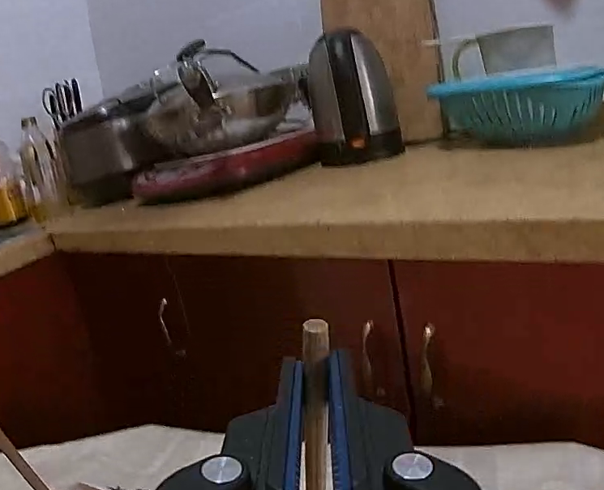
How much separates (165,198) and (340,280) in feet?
1.420

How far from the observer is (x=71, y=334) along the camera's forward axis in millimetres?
938

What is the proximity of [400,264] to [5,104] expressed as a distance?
4.569 feet

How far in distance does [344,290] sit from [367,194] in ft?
0.397

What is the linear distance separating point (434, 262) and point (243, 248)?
230 millimetres

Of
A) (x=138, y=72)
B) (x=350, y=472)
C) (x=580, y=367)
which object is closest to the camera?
(x=350, y=472)

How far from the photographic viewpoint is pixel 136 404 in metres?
0.954

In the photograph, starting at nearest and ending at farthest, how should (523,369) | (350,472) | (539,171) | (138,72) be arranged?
(350,472) → (523,369) → (539,171) → (138,72)

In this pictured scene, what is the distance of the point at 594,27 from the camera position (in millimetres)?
726

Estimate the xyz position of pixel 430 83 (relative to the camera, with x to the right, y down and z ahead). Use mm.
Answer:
(241, -307, 885)

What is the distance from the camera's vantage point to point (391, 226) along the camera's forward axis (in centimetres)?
45.8

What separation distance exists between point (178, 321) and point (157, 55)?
3.133ft

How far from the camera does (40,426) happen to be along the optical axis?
0.861 m

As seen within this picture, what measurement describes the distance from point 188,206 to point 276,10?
59.5 cm

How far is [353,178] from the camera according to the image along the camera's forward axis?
68.9cm

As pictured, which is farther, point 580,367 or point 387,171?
point 387,171

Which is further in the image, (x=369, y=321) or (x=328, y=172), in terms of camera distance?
(x=328, y=172)

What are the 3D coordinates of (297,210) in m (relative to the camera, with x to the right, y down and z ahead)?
(-0.005, -0.041, 0.579)

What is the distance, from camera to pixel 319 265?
21.51 inches

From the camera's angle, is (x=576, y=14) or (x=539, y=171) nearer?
(x=539, y=171)

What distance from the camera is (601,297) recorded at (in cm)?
37.5

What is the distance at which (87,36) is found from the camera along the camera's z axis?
1.525m

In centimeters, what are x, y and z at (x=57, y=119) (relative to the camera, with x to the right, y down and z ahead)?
(-64.8, -33.2, 117.4)
